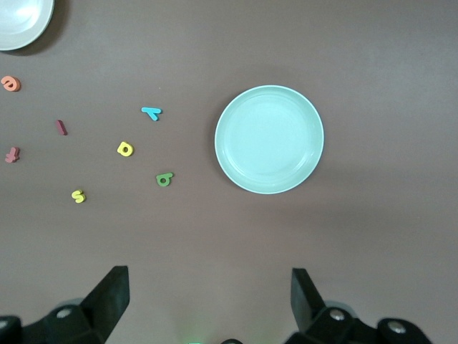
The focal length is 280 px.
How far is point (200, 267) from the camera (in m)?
0.598
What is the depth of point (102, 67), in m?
0.493
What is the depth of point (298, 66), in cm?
49.4
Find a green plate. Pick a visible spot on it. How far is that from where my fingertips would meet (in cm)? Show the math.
Where the fingertips would meet: pixel (212, 274), depth: about 16.4 cm
Green plate: pixel (270, 140), depth: about 52.4 cm
Forward = object depth - fingertip depth = 52.4 - 16.4 = 36.0 cm
Right of the fingertips: about 8.5 cm
Down from the fingertips: about -12.1 cm
Straight-line distance = sqrt(forward^2 + right^2 + down^2) = sqrt(36.0^2 + 8.5^2 + (-12.1)^2) = 38.9 cm
